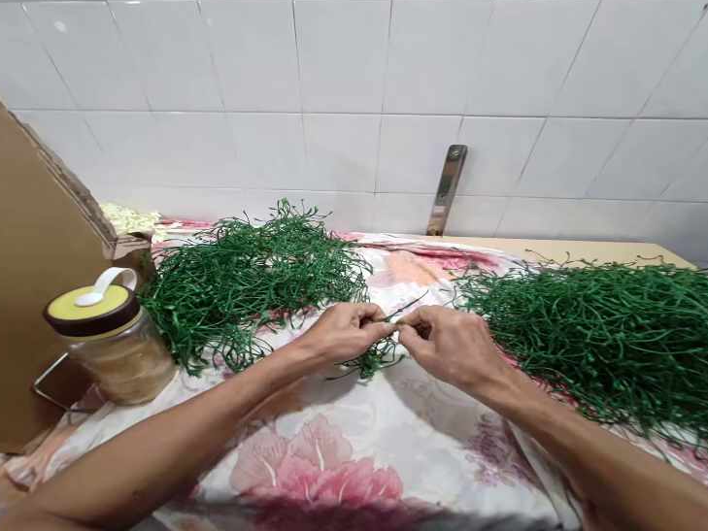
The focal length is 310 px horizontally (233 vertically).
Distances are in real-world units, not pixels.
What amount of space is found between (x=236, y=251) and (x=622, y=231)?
2.759ft

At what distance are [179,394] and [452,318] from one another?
332 mm

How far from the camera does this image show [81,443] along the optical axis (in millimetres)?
315

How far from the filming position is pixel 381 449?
0.320 m

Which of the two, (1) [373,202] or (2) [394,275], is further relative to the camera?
(1) [373,202]

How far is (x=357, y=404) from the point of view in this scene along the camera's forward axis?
1.189 ft

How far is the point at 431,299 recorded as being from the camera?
52.6cm

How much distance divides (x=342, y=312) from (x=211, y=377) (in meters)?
0.211

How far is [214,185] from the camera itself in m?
0.690

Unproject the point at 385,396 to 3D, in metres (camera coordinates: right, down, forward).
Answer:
(0.037, 0.200, 0.372)

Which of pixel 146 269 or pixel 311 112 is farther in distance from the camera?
pixel 311 112

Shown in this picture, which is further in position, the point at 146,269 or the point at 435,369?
the point at 146,269

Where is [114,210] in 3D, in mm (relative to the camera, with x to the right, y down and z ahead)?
(-568, -174, 724)

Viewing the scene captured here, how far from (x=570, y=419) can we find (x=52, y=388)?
50.4 centimetres

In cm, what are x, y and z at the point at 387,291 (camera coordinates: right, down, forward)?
(5.7, 5.8, 54.1)

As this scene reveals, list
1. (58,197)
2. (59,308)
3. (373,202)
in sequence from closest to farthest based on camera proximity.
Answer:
(59,308)
(58,197)
(373,202)

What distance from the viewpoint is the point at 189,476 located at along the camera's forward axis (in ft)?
0.886

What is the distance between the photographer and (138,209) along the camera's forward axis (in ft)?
2.510

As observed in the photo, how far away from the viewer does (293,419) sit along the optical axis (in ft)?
1.138

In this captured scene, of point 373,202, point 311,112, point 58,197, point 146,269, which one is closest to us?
point 58,197

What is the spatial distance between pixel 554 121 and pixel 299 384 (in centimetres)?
70.1

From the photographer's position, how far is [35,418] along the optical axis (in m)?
0.317

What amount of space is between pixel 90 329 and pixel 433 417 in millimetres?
357
